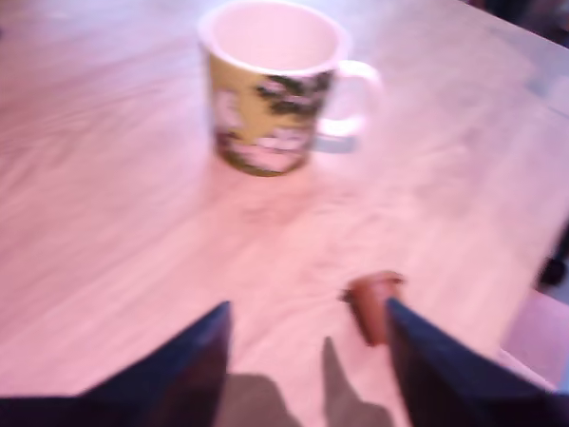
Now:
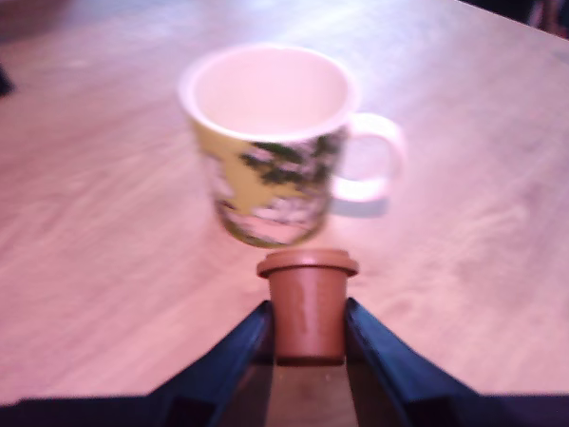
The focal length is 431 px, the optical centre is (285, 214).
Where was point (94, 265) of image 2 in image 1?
[112, 189]
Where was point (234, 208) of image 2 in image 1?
[239, 138]
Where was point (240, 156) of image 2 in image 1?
[255, 88]
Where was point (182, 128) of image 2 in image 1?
[171, 77]
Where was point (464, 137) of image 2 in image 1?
[415, 91]
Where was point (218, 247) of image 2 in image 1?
[220, 175]
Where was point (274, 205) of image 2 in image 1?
[275, 135]
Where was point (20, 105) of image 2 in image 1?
[8, 51]
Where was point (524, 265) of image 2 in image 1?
[465, 188]
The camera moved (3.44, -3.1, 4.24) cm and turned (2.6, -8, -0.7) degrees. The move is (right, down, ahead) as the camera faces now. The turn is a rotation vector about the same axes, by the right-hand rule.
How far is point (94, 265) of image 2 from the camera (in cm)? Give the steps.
Same point in image 1: (112, 189)
Lens distortion: small
Corrected for the turn = (112, 189) rotated by (-2.6, 8, 0.7) degrees = (179, 208)
Parallax in x = 179 - 94 = 85 px
Pixels from centre = 179 - 285 = -106 px
Depth = (focal length * move right - pixels from centre * move ahead) / parallax = (431 * 3.44 - (-106) * 4.24) / 85 = (1482.64 - (-449.44)) / 85 = 1932.08 / 85 = 22.7 cm
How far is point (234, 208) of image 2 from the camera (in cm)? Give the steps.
Same point in image 1: (239, 138)
Lens distortion: small
Corrected for the turn = (239, 138) rotated by (-2.6, 8, 0.7) degrees = (300, 158)
Parallax in x = 300 - 234 = 66 px
Pixels from centre = 300 - 285 = 15 px
Depth = (focal length * move right - pixels from centre * move ahead) / parallax = (431 * 3.44 - 15 * 4.24) / 66 = (1482.64 - 63.6) / 66 = 1419.04 / 66 = 21.5 cm
